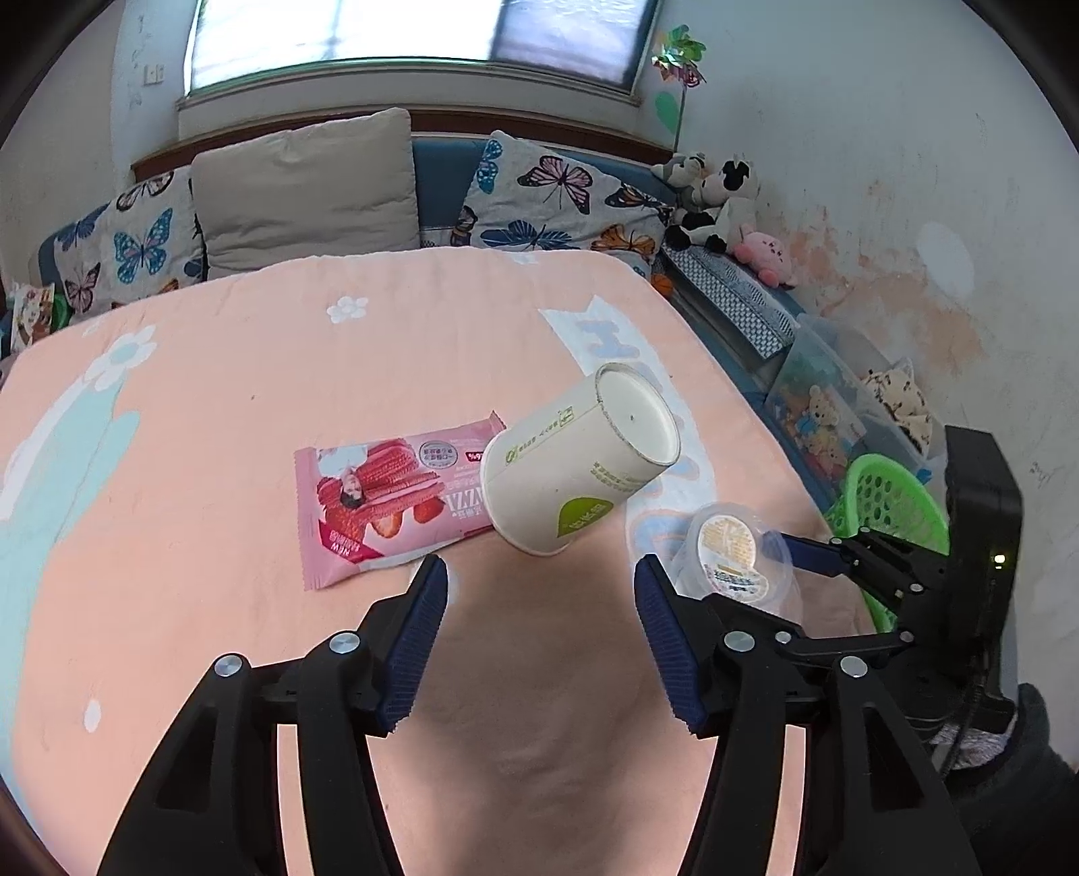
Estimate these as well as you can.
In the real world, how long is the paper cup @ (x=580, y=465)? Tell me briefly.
End to end, the paper cup @ (x=580, y=465) spans about 4.0 inches.
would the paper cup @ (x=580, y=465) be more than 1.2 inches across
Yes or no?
yes
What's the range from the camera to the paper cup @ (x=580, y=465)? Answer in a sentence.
From the viewpoint of this photo, the paper cup @ (x=580, y=465) is 6.6 inches away.
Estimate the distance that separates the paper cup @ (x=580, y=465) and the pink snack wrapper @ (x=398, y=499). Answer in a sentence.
The distance of the paper cup @ (x=580, y=465) from the pink snack wrapper @ (x=398, y=499) is about 3.5 inches.
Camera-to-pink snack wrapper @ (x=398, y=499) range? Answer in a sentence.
Judging by eye, the pink snack wrapper @ (x=398, y=499) is 7.6 inches from the camera.
